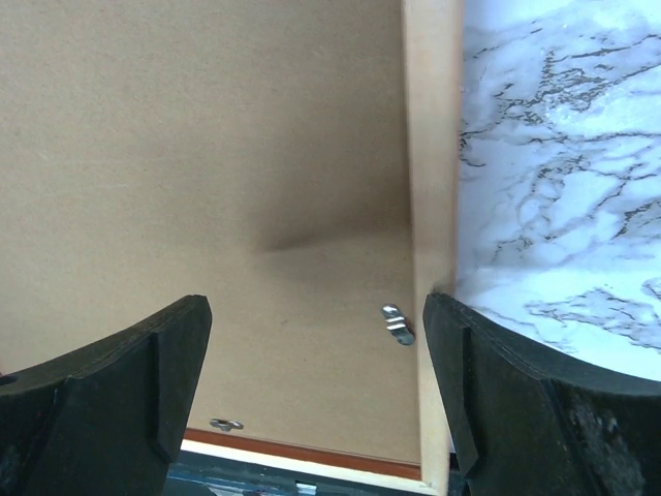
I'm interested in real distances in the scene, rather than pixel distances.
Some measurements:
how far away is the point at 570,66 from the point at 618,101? 1.8 cm
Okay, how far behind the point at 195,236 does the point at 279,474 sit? 10.0 cm
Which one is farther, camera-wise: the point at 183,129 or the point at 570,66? the point at 183,129
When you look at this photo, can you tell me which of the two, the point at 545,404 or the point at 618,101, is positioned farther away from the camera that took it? the point at 618,101
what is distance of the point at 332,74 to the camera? 13.1 cm
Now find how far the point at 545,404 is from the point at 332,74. 11.1 cm
